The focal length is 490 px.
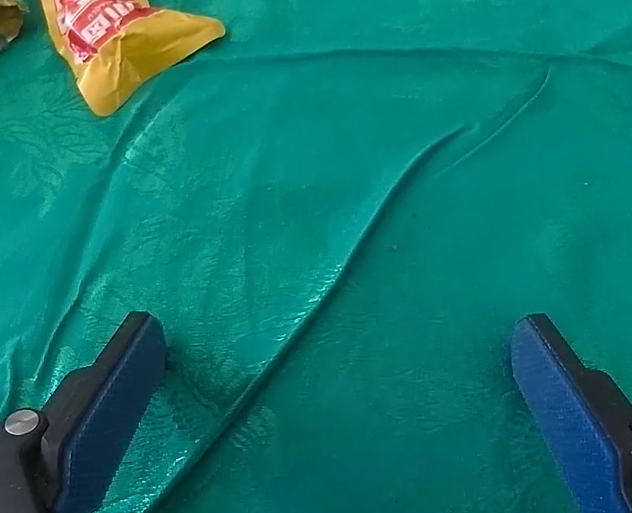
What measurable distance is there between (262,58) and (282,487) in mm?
145

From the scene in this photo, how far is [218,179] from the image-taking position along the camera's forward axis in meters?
0.146

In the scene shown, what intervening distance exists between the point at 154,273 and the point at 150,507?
0.063 m

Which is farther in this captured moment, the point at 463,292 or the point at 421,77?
the point at 421,77

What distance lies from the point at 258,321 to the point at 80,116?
108 mm

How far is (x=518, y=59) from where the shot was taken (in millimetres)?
169

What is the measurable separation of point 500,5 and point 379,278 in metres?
0.147

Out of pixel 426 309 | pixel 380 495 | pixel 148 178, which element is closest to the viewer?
pixel 380 495

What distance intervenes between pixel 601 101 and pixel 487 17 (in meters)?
0.063

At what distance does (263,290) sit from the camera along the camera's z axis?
0.419ft

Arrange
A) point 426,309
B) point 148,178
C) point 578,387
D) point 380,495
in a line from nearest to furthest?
point 578,387, point 380,495, point 426,309, point 148,178

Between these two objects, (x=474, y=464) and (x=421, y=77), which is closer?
(x=474, y=464)

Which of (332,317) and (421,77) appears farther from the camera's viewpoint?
(421,77)

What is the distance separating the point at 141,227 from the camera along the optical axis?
0.139 m

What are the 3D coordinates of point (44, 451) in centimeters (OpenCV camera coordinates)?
(-4.5, 3.4, 6.9)

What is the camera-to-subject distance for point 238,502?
0.102 metres

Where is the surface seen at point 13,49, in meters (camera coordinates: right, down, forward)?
(-0.151, -0.096, 0.193)

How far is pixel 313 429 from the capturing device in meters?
0.110

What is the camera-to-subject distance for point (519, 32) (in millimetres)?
178

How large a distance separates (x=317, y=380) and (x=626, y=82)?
0.167 metres

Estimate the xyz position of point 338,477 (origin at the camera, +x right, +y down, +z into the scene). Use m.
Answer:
(0.005, 0.051, 0.104)

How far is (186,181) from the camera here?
5.76 inches

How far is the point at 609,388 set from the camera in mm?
80
